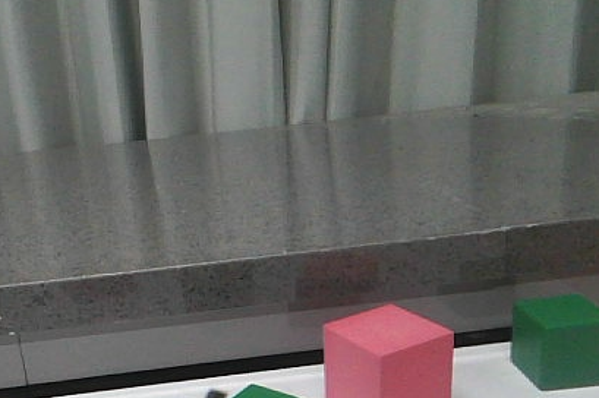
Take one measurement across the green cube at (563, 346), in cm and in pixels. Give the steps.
Physical span ≈ 6.6 cm
Edge pixels: (563, 296), (563, 388)
Span in the image = 388 − 296 = 92 px
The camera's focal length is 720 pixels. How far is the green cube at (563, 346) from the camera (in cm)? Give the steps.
Depth = focal length × physical span ÷ span in the image = 720 × 6.6 ÷ 92 = 51.7 cm
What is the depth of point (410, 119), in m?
1.059
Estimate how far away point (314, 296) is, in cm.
54.3
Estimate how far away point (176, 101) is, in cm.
110.7
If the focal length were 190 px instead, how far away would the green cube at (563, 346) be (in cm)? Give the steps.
Depth = focal length × physical span ÷ span in the image = 190 × 6.6 ÷ 92 = 13.6 cm
